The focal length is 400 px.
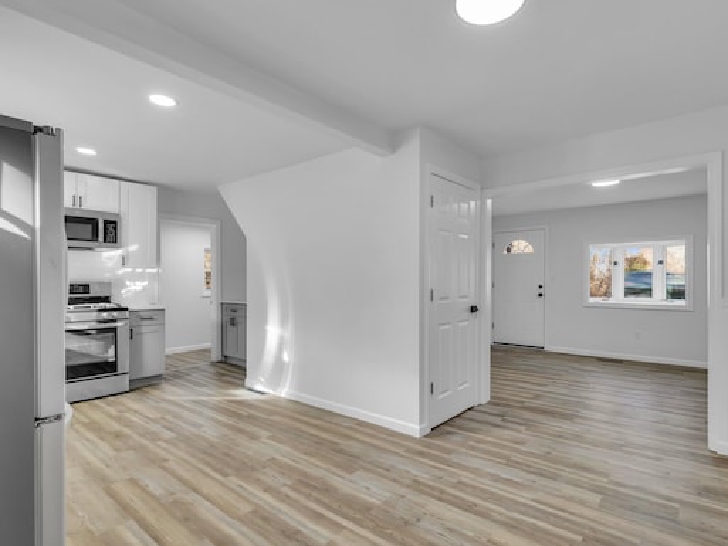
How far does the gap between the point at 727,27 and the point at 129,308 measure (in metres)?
5.36

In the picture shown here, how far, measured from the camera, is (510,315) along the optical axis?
22.4 ft

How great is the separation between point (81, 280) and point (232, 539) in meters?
3.88

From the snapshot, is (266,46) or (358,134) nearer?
(266,46)

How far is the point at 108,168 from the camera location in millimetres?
4364

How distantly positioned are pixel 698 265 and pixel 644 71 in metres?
4.31

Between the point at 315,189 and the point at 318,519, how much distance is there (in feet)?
8.87

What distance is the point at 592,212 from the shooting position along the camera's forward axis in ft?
19.6

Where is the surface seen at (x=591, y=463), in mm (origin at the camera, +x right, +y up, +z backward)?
(1469, -1226, -2484)

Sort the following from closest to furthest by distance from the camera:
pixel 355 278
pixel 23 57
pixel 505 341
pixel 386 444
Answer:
pixel 23 57
pixel 386 444
pixel 355 278
pixel 505 341

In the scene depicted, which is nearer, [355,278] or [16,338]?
[16,338]

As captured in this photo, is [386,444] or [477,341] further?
[477,341]

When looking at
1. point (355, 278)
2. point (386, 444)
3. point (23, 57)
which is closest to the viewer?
point (23, 57)

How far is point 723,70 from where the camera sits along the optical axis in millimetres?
2101

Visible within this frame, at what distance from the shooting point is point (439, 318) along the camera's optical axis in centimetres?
322

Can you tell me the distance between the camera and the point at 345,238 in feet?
11.6

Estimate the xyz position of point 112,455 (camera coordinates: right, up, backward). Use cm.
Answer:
(-166, -122, -284)

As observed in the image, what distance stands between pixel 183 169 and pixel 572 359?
5616 mm

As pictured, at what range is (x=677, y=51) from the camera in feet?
6.39

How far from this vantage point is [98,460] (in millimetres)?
2779

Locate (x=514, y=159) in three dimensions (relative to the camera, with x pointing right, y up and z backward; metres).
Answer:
(1.37, 1.03, -3.54)

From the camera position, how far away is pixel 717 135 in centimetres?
253

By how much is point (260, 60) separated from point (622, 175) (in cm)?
268
